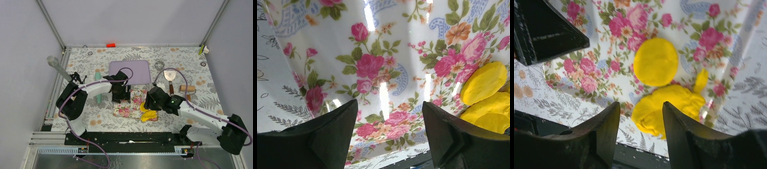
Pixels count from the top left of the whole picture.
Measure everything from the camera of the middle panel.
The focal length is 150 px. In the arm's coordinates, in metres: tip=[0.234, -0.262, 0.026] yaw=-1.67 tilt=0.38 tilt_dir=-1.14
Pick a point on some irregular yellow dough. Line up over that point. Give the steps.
Irregular yellow dough: pixel (494, 109)
Spot straight below the gripper: (384, 96)
Offset right in the picture ≈ 0.165 m
Offset up in the picture ≈ -0.059 m
Picture right, in the arm's axes = (cos(yaw), sin(yaw)) = (cos(-1.67), sin(-1.67)) = (-0.099, -0.995)
Picture up, in the arm's axes = (-sin(yaw), cos(yaw)) = (0.995, -0.099)
Move = offset right × picture right + offset up × picture up = 0.165 × (-0.099, -0.995) + (-0.059) × (0.995, -0.099) = (-0.075, -0.158) m
Goal = tip + move = (0.234, -0.262) + (-0.075, -0.158) = (0.159, -0.420) m
Length of the move = √((-0.075)² + (-0.158)²) = 0.175 m
Lined up before the move (within 0.02 m)? 0.175 ≥ 0.02, so no
